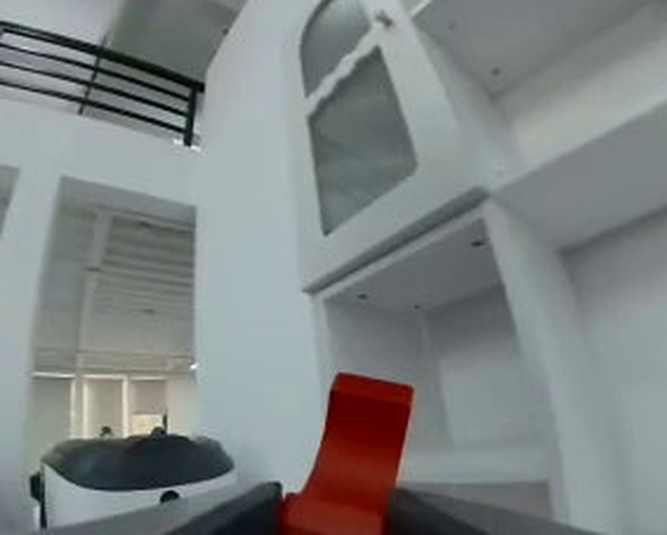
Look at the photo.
which one is more distant the spot at (36, 175) or the spot at (446, 60) -> The spot at (36, 175)
Camera-to-spot at (319, 104) range? A rough figure will do. -> 56 centimeters
The spot at (154, 140) and the spot at (500, 404): which one is nearer to the camera? -> The spot at (500, 404)
The spot at (493, 390) closer than the spot at (260, 133)? Return a boolean. -> True
Estimate, in the real 3D scene, the distance from the spot at (36, 175) to the spot at (260, 133). A rough figure will do. -> 115 centimeters
